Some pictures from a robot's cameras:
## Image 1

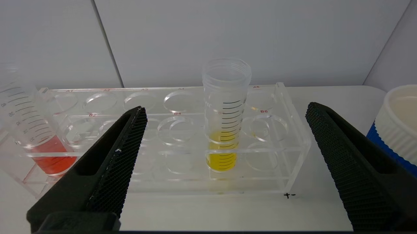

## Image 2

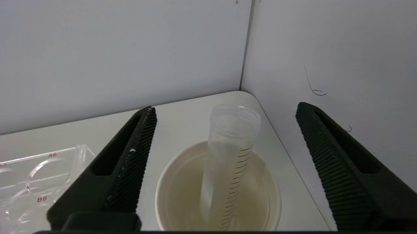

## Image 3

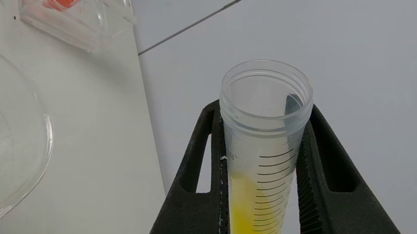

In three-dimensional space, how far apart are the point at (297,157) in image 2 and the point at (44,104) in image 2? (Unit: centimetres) 31.3 cm or so.
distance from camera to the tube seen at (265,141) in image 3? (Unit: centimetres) 9.8 cm, roughly.
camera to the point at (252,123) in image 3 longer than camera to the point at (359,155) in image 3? No.
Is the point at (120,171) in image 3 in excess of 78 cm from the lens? No.
